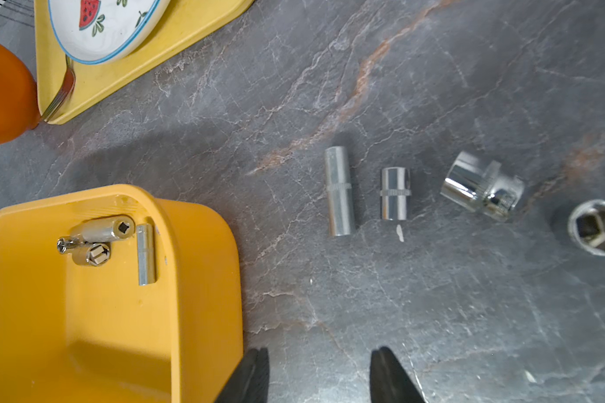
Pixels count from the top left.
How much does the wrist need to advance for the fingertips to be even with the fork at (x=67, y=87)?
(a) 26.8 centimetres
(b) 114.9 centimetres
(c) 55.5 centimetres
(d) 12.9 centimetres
(a) 26.8 centimetres

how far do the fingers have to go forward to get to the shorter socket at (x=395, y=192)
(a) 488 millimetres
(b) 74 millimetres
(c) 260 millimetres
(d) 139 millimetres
(b) 74 millimetres

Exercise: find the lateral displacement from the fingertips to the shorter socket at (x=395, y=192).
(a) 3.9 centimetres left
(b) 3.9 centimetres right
(b) 3.9 centimetres right

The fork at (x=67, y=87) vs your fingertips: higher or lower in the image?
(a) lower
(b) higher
(b) higher

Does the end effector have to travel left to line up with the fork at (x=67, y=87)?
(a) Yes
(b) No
(a) Yes

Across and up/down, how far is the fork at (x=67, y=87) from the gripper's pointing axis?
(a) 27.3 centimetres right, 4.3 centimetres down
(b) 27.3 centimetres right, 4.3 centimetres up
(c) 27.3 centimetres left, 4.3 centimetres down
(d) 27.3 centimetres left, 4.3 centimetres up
(d) 27.3 centimetres left, 4.3 centimetres up

